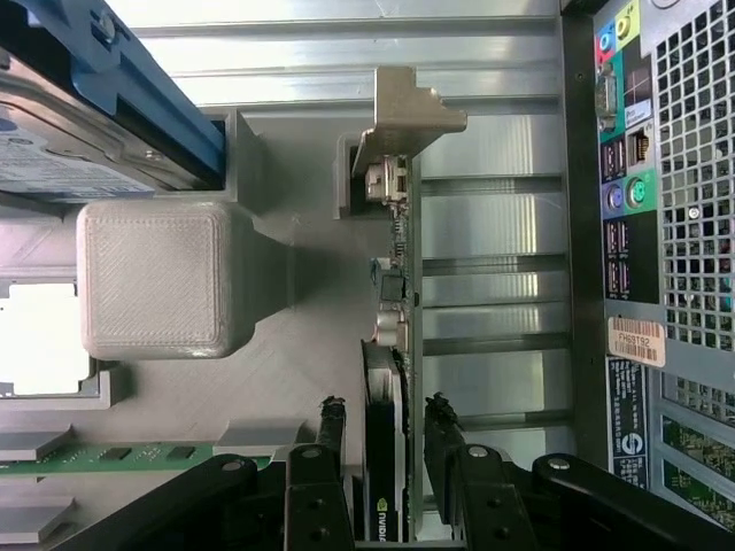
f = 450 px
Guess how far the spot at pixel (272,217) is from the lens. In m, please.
About 0.218 m
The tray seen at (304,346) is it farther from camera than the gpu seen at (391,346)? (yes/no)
Yes
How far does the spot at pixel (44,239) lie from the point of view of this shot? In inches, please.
About 8.3 in
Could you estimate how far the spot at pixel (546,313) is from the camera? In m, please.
About 0.227 m
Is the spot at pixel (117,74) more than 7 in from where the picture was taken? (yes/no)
No
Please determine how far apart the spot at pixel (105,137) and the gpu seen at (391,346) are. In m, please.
About 0.103 m
